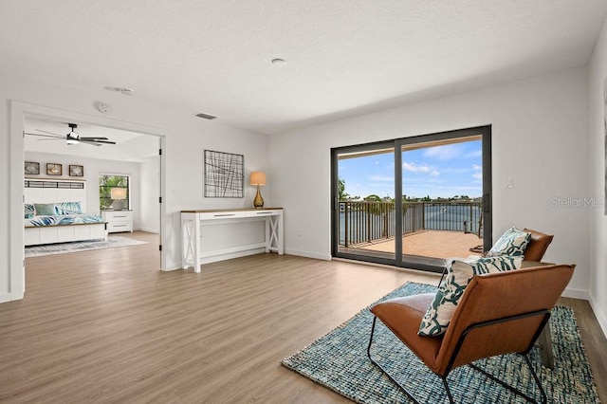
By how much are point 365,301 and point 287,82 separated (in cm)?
264

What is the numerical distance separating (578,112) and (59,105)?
586 centimetres

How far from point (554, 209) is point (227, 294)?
3.76 m

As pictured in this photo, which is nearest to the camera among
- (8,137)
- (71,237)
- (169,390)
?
(169,390)

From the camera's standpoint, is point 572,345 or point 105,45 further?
point 105,45

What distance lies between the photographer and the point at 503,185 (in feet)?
11.8

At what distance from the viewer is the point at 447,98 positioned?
4.01 m

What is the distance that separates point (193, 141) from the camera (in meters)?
5.00

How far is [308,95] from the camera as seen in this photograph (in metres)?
3.99

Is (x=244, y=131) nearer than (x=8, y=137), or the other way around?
(x=8, y=137)

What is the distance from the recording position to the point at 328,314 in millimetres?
2783

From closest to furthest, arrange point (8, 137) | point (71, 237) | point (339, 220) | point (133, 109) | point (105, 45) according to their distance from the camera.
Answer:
point (105, 45), point (8, 137), point (133, 109), point (339, 220), point (71, 237)

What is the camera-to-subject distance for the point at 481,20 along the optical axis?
2.32 meters

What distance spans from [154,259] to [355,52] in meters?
4.89

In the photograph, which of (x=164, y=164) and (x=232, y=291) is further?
(x=164, y=164)

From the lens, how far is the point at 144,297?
3.33m

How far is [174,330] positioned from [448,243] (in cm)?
474

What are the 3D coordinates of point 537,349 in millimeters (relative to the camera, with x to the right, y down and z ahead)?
(1653, 1043, 2104)

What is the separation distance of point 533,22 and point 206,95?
352 centimetres

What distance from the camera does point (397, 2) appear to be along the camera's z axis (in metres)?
2.10

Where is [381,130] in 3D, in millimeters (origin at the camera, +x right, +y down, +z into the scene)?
(1224, -1120, 4656)

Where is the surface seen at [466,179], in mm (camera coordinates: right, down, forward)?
(2319, -318, 4242)

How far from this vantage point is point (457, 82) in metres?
3.54
